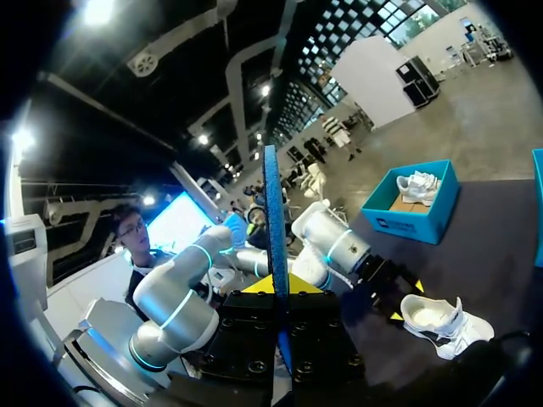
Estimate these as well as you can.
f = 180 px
| range to point (279, 58) | 4.8 m. |
| point (255, 174) distance from lens | 7.0 m. |
| point (364, 320) or point (396, 84) in front | Point (364, 320). |
| point (414, 245) z-depth | 0.5 m. |
